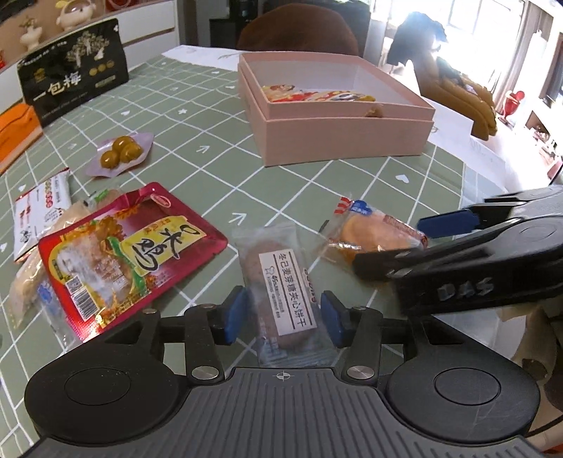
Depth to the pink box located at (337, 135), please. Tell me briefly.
Approximately 23.9 centimetres.

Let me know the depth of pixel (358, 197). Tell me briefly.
23.3 centimetres from the camera.

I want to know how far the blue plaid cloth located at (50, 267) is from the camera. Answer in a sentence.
I don't see any blue plaid cloth in this image.

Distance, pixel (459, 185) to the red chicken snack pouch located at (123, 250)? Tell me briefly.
Somewhere around 34.5 centimetres.

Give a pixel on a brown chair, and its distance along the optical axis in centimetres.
(299, 28), 80.2 centimetres

